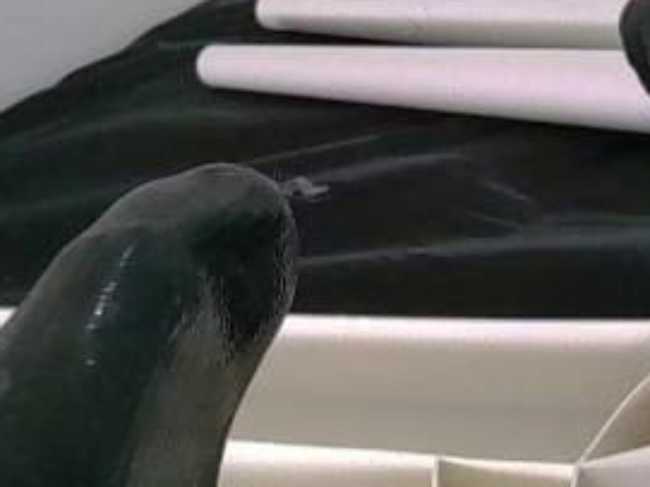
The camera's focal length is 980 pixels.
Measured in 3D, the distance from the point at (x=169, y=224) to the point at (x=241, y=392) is 2 cm.
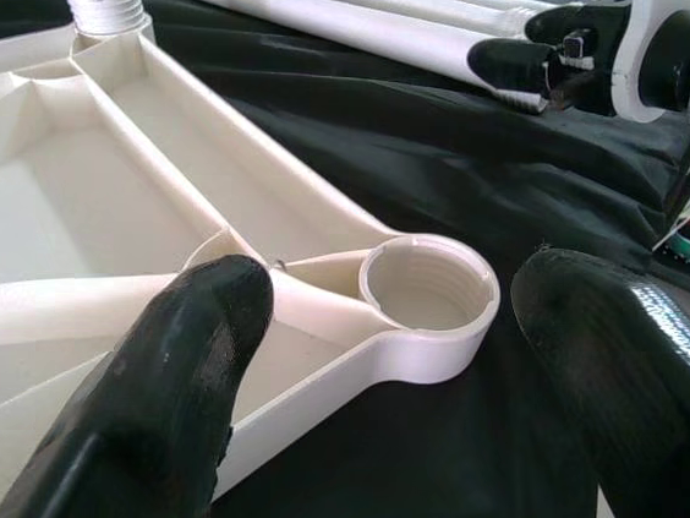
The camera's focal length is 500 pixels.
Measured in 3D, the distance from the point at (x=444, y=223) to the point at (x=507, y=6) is 25 cm.
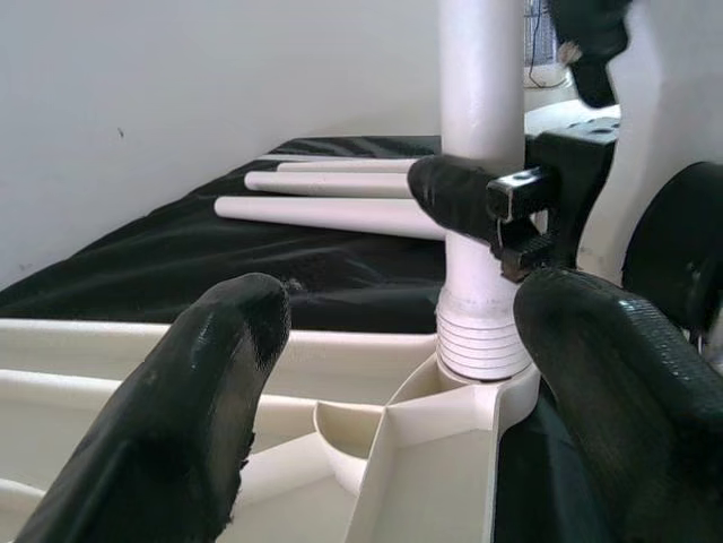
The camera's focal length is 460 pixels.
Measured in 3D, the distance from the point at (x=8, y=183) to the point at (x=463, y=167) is 55 cm.
